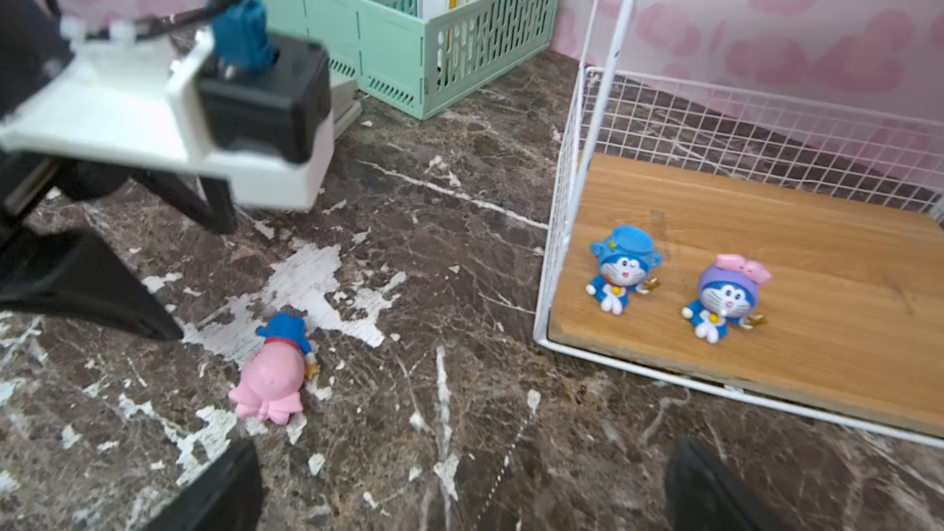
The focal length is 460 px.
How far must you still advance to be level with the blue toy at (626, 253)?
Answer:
15.2 centimetres.
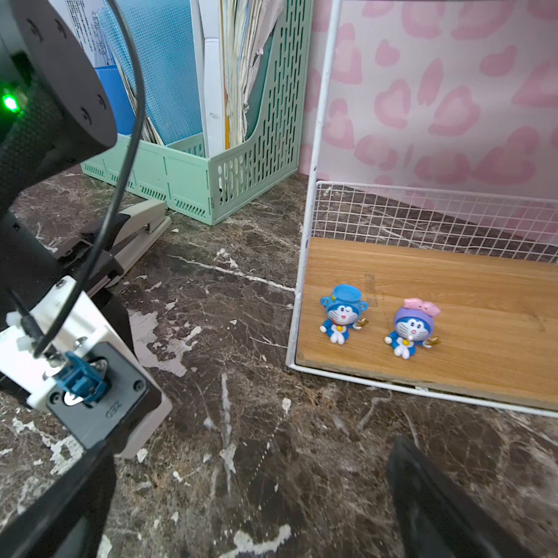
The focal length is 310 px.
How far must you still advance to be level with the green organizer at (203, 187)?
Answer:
36.6 centimetres.
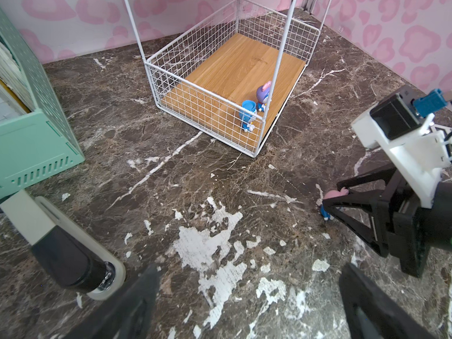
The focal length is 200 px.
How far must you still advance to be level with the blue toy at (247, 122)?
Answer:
24.7 centimetres.
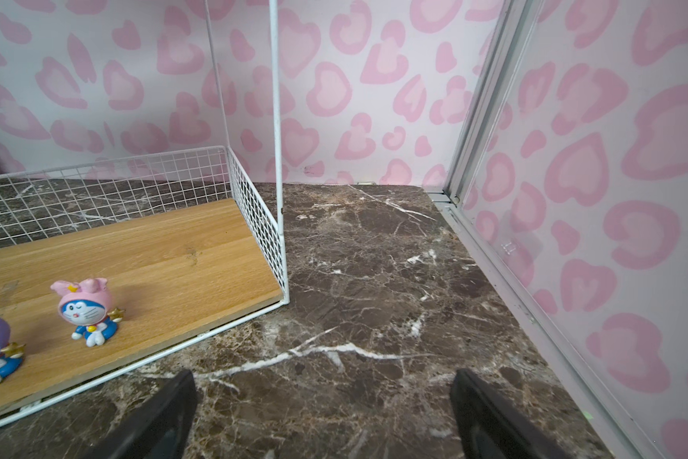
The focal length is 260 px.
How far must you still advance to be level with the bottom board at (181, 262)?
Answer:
17.0 centimetres.
